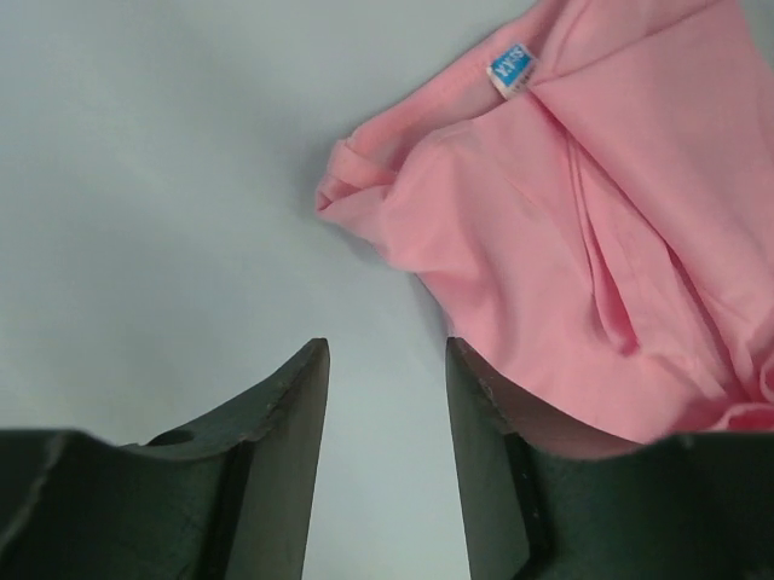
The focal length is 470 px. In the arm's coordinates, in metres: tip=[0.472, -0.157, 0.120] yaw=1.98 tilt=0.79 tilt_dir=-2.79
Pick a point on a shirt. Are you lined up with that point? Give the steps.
Shirt: pixel (605, 218)
Going straight down, the gripper lands at: (376, 312)
Error right in the image ~ 0.123 m
Error up in the image ~ 0.049 m
Image right, in the arm's axes = (cos(yaw), sin(yaw)) = (cos(1.98), sin(1.98)) = (-0.398, 0.917)
Image up, in the arm's axes = (-sin(yaw), cos(yaw)) = (-0.917, -0.398)
Move = error right * image right + error up * image up = 0.123 * (-0.398, 0.917) + 0.049 * (-0.917, -0.398) = (-0.094, 0.093) m
New position = tip + move = (0.472, -0.157) + (-0.094, 0.093) = (0.378, -0.064) m
Distance to move = sqrt((-0.094)**2 + 0.093**2) = 0.132 m
Lined up (within 0.02 m)? 0.132 >= 0.02, so no
